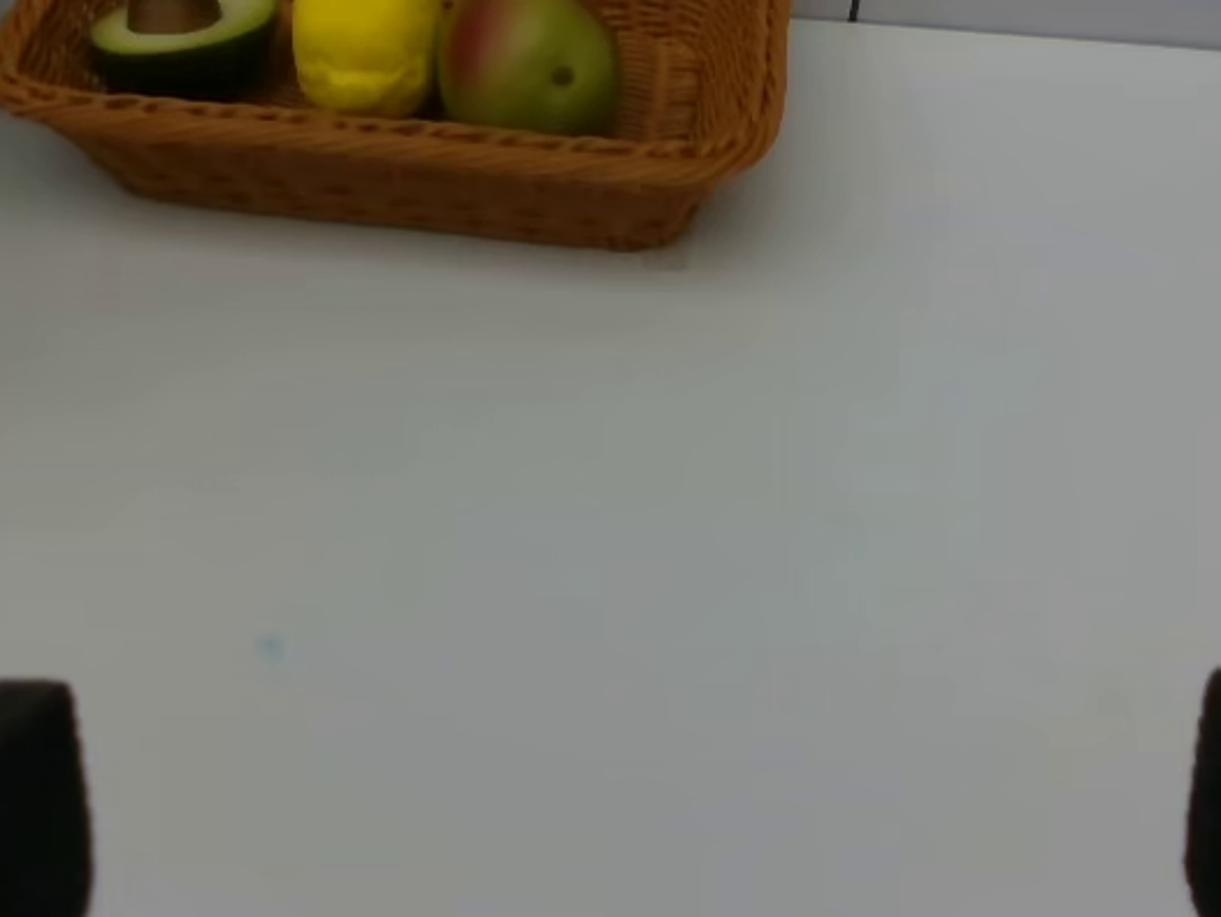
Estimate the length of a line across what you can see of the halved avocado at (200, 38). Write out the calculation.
Actual span ~ 6.7 cm
Opposite edges: (91, 33), (269, 42)
Span in pixels = sqrt((269 - 91)**2 + (42 - 33)**2) = 178 px
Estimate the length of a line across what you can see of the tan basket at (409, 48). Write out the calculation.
Actual span ~ 28.5 cm
Opposite edges: (10, 13), (783, 81)
Span in pixels = sqrt((783 - 10)**2 + (81 - 13)**2) = 776 px
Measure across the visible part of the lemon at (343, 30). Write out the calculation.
Actual span ~ 5.3 cm
Opposite edges: (293, 30), (437, 30)
Span in pixels = 437 - 293 = 144 px
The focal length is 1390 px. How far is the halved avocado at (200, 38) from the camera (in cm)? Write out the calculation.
Distance from the camera = focal length * actual span / span in pixels = 1390 * 6.7 / 178 = 52.3 cm
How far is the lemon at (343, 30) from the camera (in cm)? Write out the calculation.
Distance from the camera = focal length * actual span / span in pixels = 1390 * 5.3 / 144 = 51.2 cm
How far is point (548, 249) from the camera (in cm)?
53.5
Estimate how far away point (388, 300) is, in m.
0.513
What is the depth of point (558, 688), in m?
0.398
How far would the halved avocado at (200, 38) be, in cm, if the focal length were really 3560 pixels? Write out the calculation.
Distance from the camera = focal length * actual span / span in pixels = 3560 * 6.7 / 178 = 134.0 cm
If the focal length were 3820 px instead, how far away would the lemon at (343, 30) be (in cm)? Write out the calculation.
Distance from the camera = focal length * actual span / span in pixels = 3820 * 5.3 / 144 = 140.6 cm
